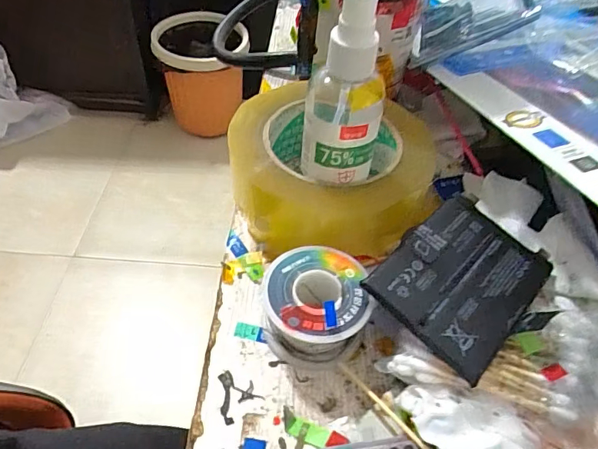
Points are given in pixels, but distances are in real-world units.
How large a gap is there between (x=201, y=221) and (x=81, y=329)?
0.404 metres

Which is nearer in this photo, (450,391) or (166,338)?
(450,391)

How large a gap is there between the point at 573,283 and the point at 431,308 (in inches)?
3.27

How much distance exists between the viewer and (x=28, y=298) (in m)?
1.081

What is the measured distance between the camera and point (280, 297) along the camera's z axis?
8.92 inches

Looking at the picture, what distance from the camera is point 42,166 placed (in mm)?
1385

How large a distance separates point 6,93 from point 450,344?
4.945ft

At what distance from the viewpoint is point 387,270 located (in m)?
0.225

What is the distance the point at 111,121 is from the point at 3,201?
0.417 meters

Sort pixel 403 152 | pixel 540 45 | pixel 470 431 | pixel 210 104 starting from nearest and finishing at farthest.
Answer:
1. pixel 470 431
2. pixel 403 152
3. pixel 540 45
4. pixel 210 104

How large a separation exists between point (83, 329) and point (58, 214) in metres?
0.377

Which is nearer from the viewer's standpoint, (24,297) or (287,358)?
(287,358)

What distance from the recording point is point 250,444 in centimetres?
20.9

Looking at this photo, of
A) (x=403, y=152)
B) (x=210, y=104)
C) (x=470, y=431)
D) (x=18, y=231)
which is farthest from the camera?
(x=210, y=104)

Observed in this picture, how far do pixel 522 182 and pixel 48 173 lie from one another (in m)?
1.393

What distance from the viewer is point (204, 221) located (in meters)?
1.284

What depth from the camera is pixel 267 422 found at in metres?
0.216

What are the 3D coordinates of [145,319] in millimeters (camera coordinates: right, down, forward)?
(-356, 221, 1091)

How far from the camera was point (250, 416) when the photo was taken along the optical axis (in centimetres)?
21.7

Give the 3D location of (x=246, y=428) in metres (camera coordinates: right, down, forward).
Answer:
(-0.024, 0.093, 0.213)

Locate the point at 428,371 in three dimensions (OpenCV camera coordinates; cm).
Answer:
(5.8, 6.6, 21.2)

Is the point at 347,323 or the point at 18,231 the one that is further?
the point at 18,231

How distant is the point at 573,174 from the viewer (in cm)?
22.7
